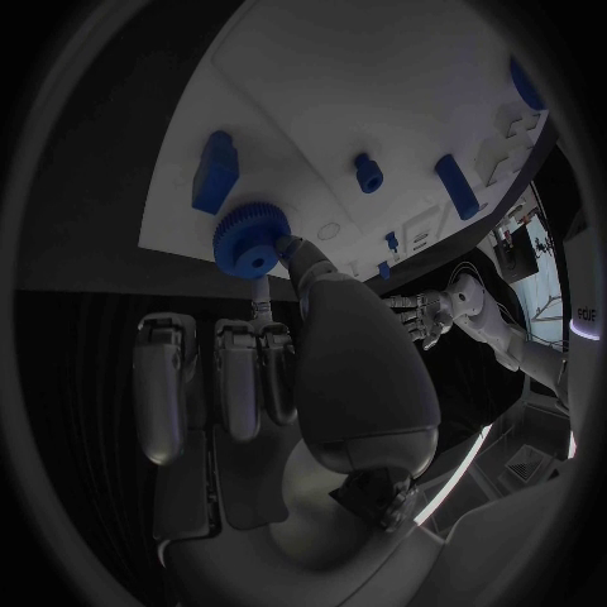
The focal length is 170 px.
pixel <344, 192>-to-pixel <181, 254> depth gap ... 2.2 cm
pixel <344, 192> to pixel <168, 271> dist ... 16.4 cm
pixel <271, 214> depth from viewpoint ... 10.8 cm
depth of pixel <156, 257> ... 11.4 cm
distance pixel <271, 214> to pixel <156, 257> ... 10.5 cm
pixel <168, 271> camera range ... 13.7 cm
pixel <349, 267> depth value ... 26.4 cm
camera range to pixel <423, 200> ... 14.4 cm
